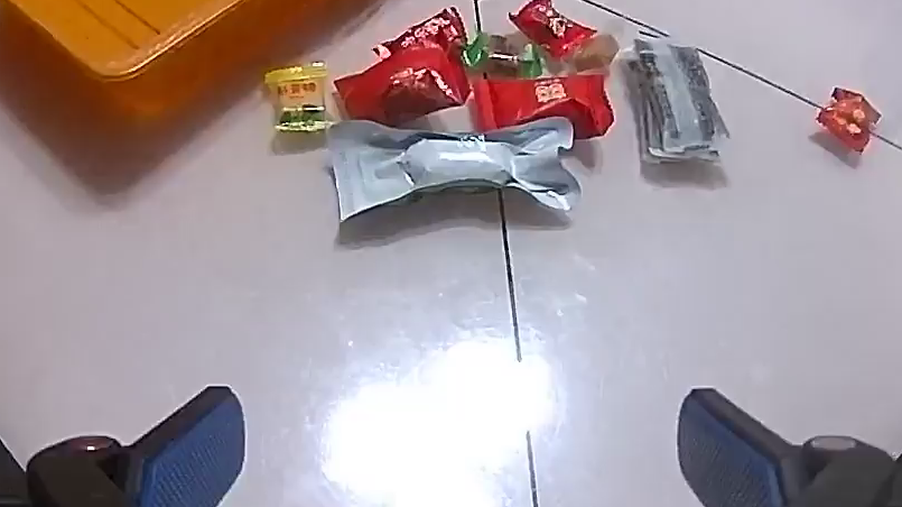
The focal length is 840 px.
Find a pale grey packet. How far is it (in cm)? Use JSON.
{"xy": [380, 163], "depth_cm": 38.6}
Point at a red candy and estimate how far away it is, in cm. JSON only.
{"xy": [579, 97], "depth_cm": 40.7}
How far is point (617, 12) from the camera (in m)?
0.499
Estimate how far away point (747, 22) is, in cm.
51.3
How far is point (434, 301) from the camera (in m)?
0.367
